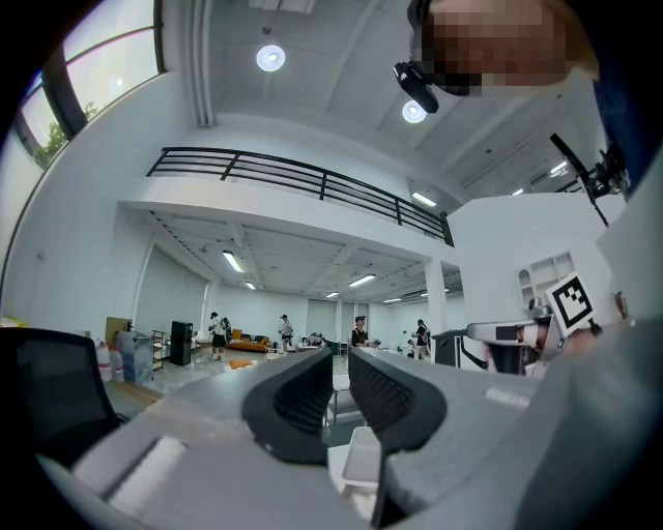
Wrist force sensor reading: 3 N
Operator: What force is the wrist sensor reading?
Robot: 3 N
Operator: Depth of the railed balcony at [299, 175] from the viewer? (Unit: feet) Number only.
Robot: 7.6
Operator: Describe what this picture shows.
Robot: A wide fisheye view of a large white room with an upper level, several people in the background, and two dark gripper fingers in front.
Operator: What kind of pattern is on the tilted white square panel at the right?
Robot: Black-and-white blocky marker pattern
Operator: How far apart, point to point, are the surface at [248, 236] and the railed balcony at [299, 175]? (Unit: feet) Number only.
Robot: 4.5
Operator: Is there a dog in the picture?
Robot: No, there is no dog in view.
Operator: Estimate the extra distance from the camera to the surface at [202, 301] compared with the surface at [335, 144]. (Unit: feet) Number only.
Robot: 5.1
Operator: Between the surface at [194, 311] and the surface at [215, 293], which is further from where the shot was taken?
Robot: surface at [215, 293]
